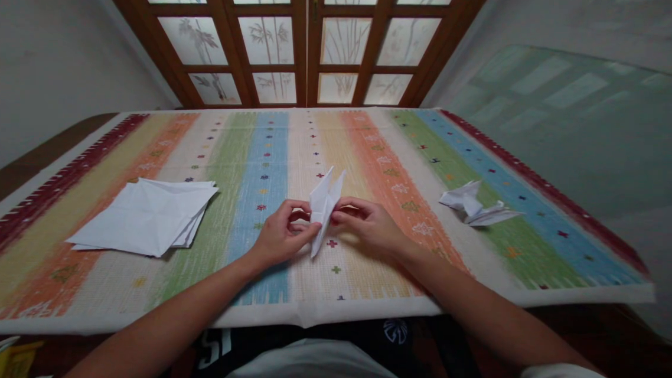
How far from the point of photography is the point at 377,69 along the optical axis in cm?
184.9

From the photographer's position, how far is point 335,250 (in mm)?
352

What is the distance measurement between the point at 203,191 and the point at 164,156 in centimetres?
26.3

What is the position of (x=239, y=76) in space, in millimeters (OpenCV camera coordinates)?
(-912, -1403, 1663)

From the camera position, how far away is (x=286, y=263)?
0.318 m

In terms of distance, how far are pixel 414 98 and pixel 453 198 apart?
220.9 cm

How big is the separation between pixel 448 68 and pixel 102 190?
98.61 inches

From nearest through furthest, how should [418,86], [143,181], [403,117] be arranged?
[143,181] → [403,117] → [418,86]

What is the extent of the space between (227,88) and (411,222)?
2.310 m

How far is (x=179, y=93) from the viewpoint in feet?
5.581

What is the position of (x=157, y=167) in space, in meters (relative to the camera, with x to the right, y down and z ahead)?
(-0.499, -0.080, 0.441)

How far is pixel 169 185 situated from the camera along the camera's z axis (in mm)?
383

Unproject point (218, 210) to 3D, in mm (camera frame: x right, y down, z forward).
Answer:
(-265, 65, 375)

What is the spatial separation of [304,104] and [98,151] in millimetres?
2018

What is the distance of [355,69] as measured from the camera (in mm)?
1843

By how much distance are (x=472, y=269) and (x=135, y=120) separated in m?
1.168

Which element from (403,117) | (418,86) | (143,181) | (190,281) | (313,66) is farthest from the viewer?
(418,86)

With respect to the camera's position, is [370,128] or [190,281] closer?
[190,281]

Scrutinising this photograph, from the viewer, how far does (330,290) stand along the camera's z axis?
0.300 m

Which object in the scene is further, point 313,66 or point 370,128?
point 313,66

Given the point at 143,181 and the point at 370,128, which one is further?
the point at 370,128

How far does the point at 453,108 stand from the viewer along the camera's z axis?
205.6 centimetres

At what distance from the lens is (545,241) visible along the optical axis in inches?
17.81
